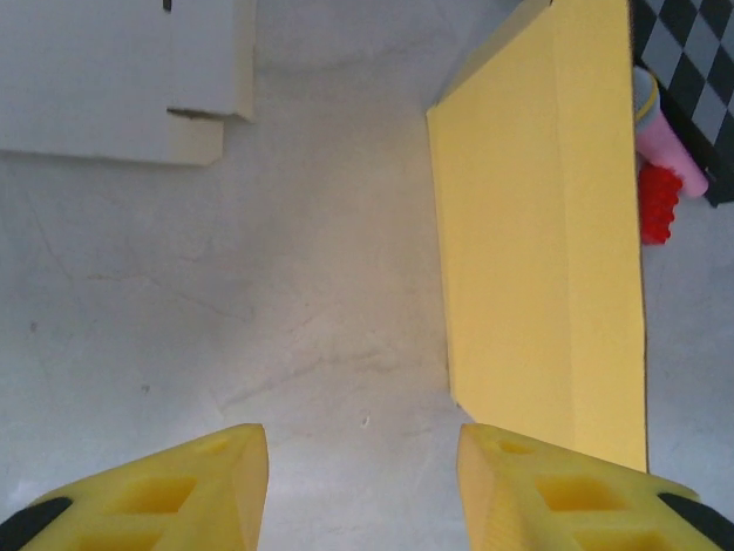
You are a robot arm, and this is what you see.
**how far away is the spot at [365, 15] from the camera in this shot
a. 0.289 metres
b. 1.109 metres
c. 0.708 metres
d. 0.453 metres**
a

**Range to the spot at [392, 178]?
a. 0.173 metres
b. 0.303 metres
c. 0.530 metres**
b

**Tell me how far into the scene the spot at [665, 501] sits, measured from the camera.
a. 0.062 metres
b. 0.217 metres
c. 0.116 metres**
a

**Compared with the spot at [566, 455], is the spot at [108, 45] closer to the camera?
a. Yes
b. No**
b

